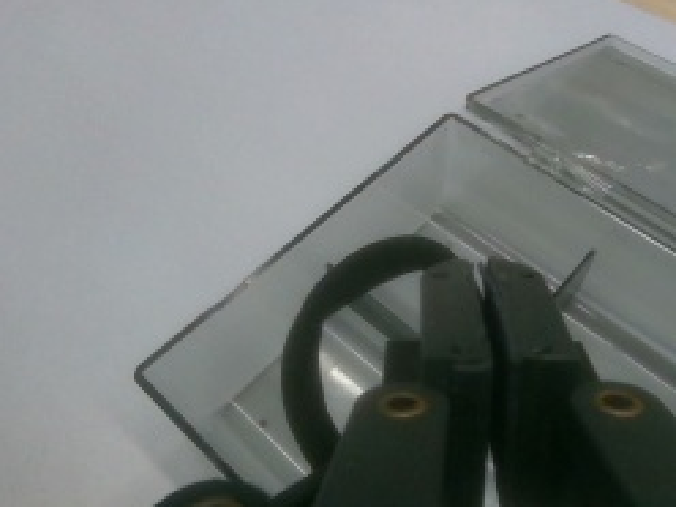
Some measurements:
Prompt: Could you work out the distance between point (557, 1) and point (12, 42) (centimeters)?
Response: Around 26.9 centimeters, point to point.

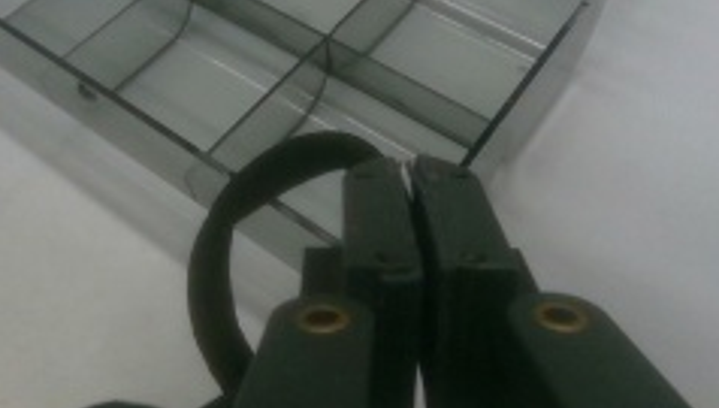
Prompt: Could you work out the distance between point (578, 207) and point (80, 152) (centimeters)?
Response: Around 15.3 centimeters, point to point.

